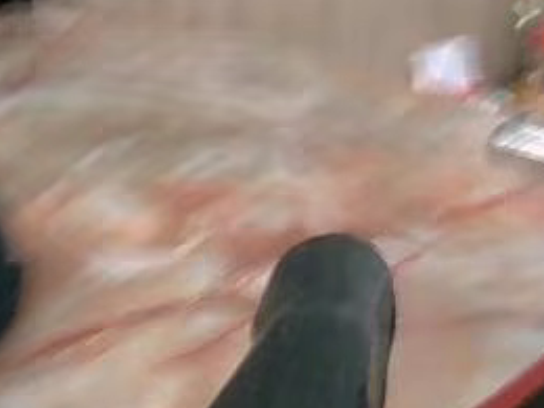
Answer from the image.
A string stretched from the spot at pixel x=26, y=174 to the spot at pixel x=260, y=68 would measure 33 cm.
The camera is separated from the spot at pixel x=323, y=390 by 7 cm.
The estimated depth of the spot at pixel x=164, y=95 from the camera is 71 cm.
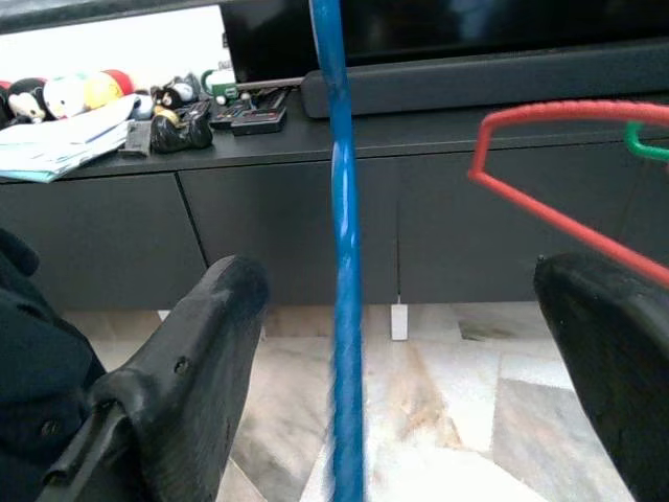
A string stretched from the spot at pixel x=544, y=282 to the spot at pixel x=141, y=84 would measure 121 cm.
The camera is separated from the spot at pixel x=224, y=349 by 7 cm.
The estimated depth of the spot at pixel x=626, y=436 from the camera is 7 cm.
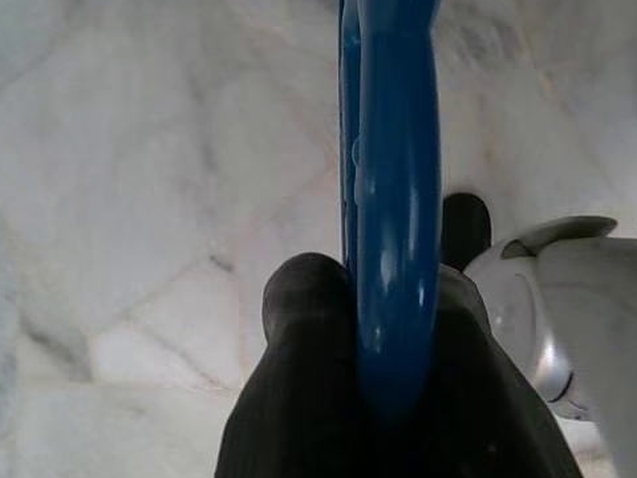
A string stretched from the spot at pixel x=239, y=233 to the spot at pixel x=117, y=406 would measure 27 cm.
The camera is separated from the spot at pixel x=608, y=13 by 59 cm.
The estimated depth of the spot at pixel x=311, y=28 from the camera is 62 cm.
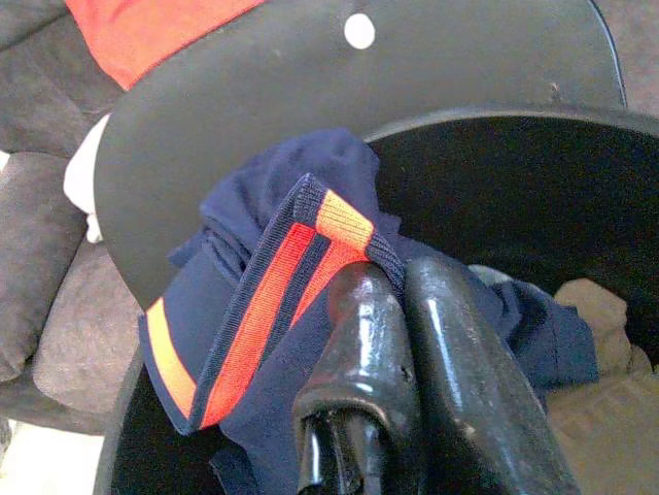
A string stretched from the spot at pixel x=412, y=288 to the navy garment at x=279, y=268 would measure 5 cm.
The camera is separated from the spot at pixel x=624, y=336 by 25 cm.
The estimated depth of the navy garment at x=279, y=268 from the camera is 12 cm.
